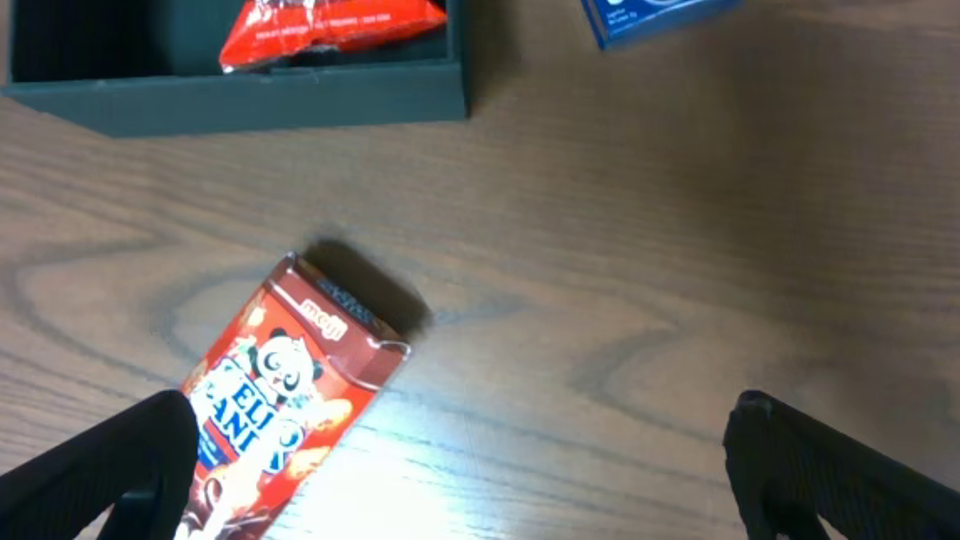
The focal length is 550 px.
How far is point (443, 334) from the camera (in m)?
0.288
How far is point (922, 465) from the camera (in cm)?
26.8
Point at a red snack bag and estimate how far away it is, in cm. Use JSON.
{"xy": [332, 4], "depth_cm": 25.2}
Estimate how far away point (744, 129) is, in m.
0.290
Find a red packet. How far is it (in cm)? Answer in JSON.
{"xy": [305, 356], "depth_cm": 24.6}
